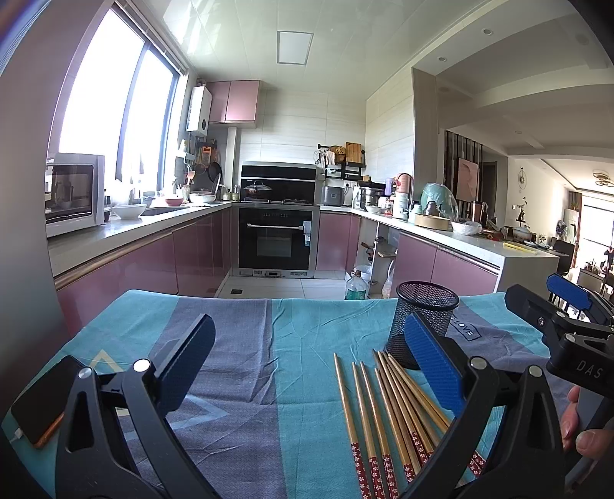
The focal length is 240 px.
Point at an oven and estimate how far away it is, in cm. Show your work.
Position in the image: (278, 236)
Endpoints: (238, 238), (317, 242)
Span in pixels = √((317 − 238)² + (242 − 238)²) = 79 px
True span ≈ 81.4 cm
Distance from the camera = focal length × true span / span in pixels = 240 × 81.4 / 79 = 247.3 cm
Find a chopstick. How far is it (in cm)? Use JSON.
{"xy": [344, 397], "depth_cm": 21.2}
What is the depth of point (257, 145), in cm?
264.6
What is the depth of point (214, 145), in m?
2.53
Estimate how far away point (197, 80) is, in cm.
192.1
